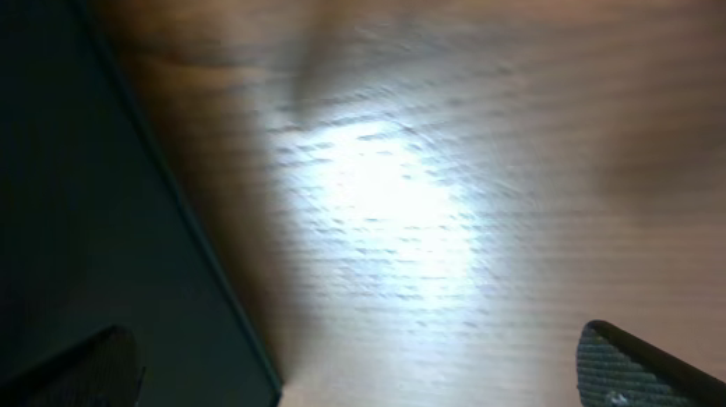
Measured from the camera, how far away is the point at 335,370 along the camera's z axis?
17.8cm

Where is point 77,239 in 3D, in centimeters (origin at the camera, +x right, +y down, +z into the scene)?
(-6.9, 0.9, 10.8)

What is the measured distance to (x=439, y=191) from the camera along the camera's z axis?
0.12m

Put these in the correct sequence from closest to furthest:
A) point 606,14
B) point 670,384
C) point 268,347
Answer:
point 670,384 < point 606,14 < point 268,347

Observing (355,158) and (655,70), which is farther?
(355,158)

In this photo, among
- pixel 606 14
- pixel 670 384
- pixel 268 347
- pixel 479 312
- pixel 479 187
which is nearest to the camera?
pixel 670 384

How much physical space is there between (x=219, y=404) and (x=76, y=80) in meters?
0.11

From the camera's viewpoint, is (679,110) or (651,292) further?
(651,292)

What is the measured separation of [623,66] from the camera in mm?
92

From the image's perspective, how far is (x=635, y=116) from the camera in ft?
0.32

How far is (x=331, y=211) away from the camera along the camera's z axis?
133 millimetres

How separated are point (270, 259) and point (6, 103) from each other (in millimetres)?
84

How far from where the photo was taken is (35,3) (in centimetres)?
10.1

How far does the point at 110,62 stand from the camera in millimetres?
118

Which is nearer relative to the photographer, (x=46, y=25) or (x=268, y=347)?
(x=46, y=25)

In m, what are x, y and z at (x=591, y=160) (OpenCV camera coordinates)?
(0.053, -0.010, 0.105)

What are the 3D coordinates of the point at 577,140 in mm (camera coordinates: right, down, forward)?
(49, -14, 103)

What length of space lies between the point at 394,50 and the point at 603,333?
2.83 inches

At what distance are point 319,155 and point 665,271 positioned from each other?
94 mm

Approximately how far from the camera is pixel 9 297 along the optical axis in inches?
3.63

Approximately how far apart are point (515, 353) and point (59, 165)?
0.14m

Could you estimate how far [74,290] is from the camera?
4.18 inches

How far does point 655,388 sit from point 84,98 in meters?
0.13
